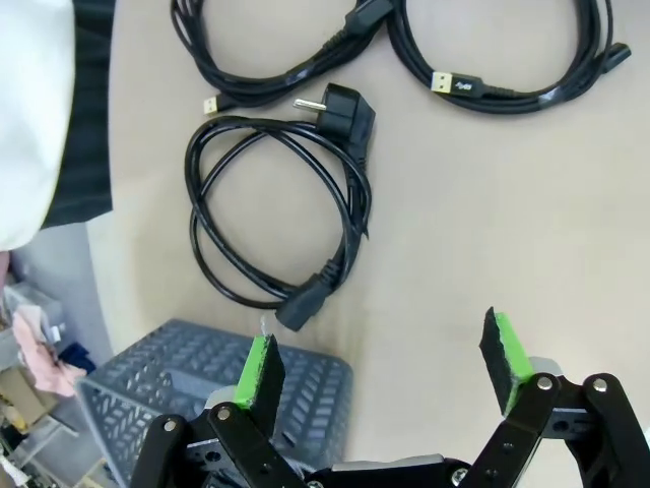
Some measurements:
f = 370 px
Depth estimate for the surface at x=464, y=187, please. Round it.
24 centimeters
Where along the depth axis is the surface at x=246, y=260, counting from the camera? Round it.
31 centimeters
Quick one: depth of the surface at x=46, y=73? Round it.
25 centimeters
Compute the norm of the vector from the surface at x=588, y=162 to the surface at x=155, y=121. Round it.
35 centimeters
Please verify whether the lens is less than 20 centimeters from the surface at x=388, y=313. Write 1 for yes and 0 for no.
0
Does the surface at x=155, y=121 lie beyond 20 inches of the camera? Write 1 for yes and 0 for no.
0
